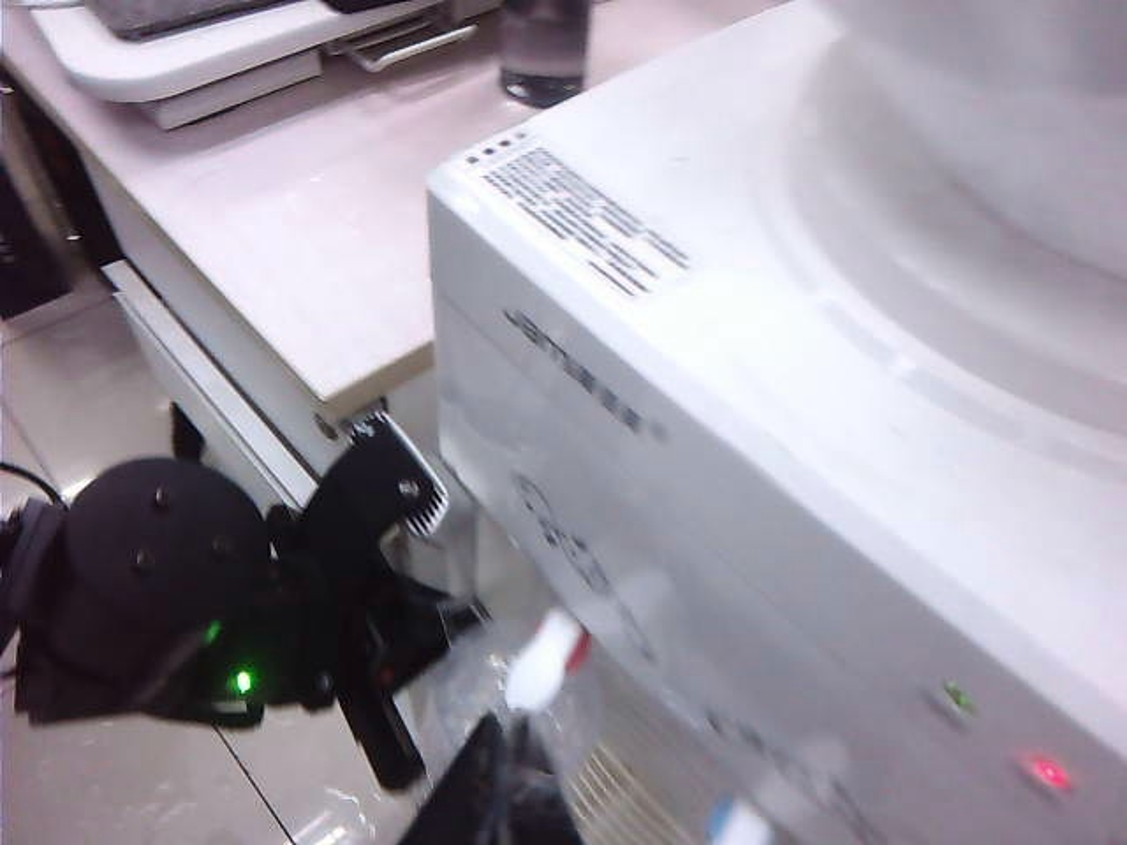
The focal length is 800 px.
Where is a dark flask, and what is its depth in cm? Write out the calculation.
Position in the image: (543, 43)
Endpoints: (499, 54), (587, 54)
Size in the image = 587 - 499 = 88 px
True size ~ 6.8 cm
Distance = focal length * true size / size in the image = 800 * 6.8 / 88 = 61.8 cm
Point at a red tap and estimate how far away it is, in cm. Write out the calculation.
Position in the image: (555, 653)
Endpoints: (522, 649), (566, 681)
Size in the image = sqrt((566 - 522)**2 + (681 - 649)**2) = 54 px
True size ~ 2.2 cm
Distance = focal length * true size / size in the image = 800 * 2.2 / 54 = 32.6 cm
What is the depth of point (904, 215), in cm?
21.6
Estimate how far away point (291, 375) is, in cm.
47.0
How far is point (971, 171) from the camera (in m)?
0.188
